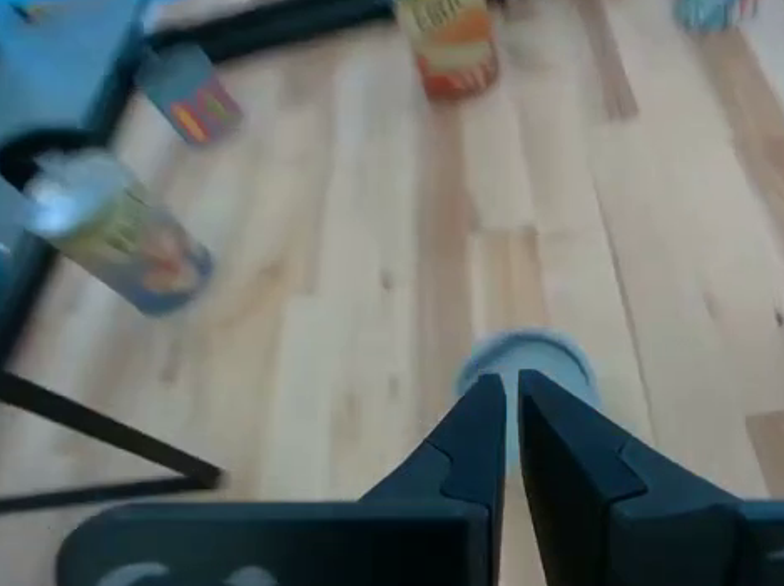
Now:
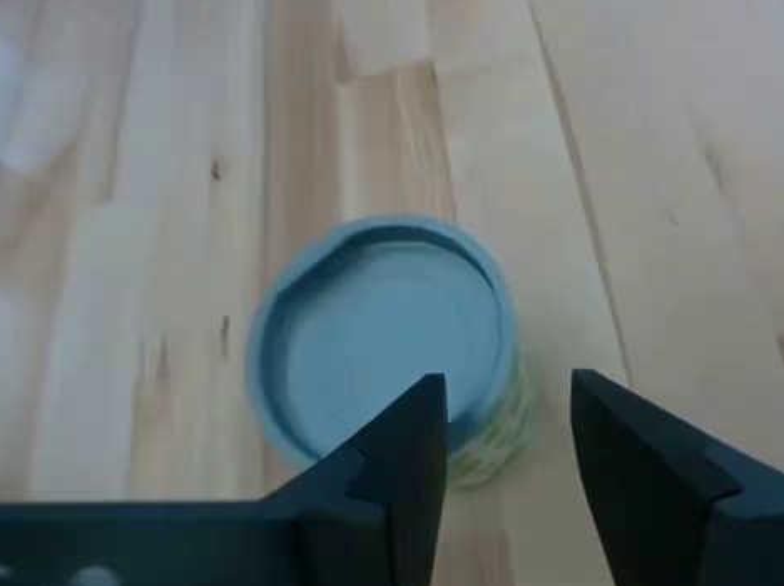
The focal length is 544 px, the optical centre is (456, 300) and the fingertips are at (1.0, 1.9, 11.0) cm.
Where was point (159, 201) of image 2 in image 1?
[346, 299]
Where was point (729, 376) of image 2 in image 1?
[715, 437]
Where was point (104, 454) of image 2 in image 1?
[313, 459]
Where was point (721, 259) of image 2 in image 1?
[712, 366]
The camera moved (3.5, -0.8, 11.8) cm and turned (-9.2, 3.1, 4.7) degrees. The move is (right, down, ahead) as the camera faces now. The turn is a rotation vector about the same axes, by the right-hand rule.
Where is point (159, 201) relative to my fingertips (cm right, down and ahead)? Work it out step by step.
Match in image 1: (346, 299)
Lens distortion: small
Without the rotation = (346, 299) rotated by (9.2, -3.1, -4.7) degrees = (310, 221)
Parallax in x = 310 - 159 = 151 px
Pixels from centre = 310 - 456 = -146 px
Depth = (focal length * move right - pixels from centre * move ahead) / parallax = (544 * 3.5 - (-146) * 11.8) / 151 = (1904 - (-1722.8)) / 151 = 3626.8 / 151 = 24.0 cm
Right of the camera ≈ -13.3 cm
Down from the camera ≈ -4.5 cm
Offset = (right, down, depth) - fingertips = (-13.3, -4.5, 24.0) - (1.0, 1.9, 11.0) = (-14.3, -6.4, 13.0) cm
Between the fingers? no
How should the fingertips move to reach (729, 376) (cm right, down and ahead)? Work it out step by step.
Match in image 1: (715, 437)
Lens distortion: small
Without the rotation = (715, 437) rotated by (9.2, -3.1, -4.7) degrees = (681, 326)
Parallax in y = 326 - 376 = -50 px
Pixels from centre = 326 - 300 = 26 px
Depth = (focal length * move down - pixels from centre * move ahead) / parallax = (544 * (-0.8) - 26 * 11.8) / (-50) = (-435.2 - 306.8) / (-50) = -742 / (-50) = 14.8 cm
Right of the camera = (x - centre x) * depth / focal length = (729 - 456) * 14.8 / 544 = 7.4 cm
Down from the camera = (y - centre y) * depth / focal length = (376 - 300) * 14.8 / 544 = 2.1 cm
Offset = (right, down, depth) - fingertips = (7.4, 2.1, 14.8) - (1.0, 1.9, 11.0) = (6.4, 0.2, 3.8) cm
Between the fingers? no
